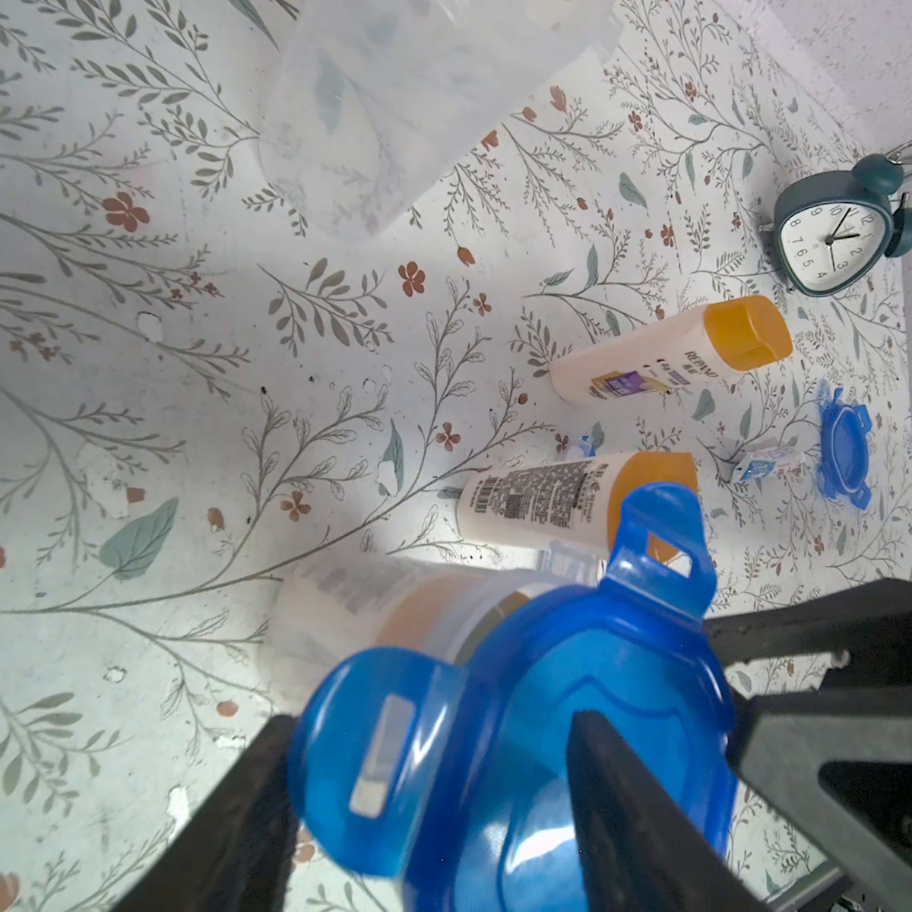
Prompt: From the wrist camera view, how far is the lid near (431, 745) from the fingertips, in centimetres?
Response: Roughly 1.2 cm.

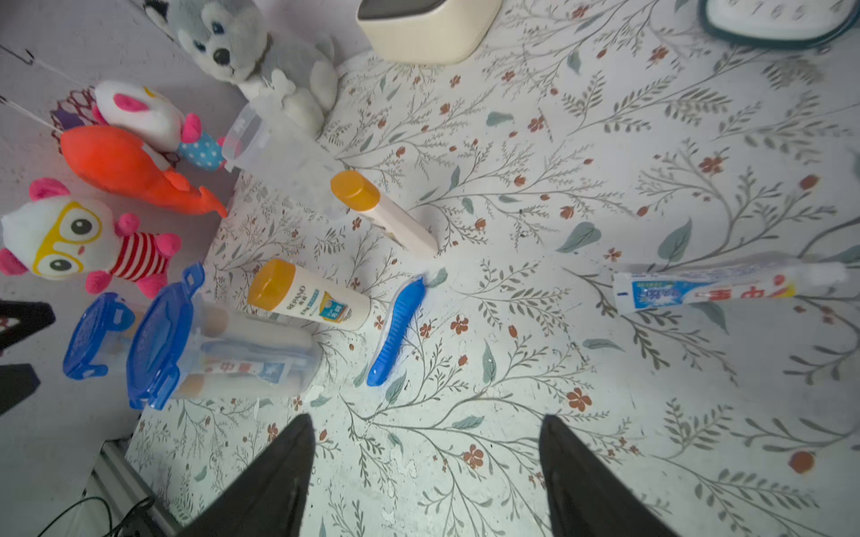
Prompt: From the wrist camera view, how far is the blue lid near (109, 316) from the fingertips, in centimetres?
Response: Roughly 43.2 cm.

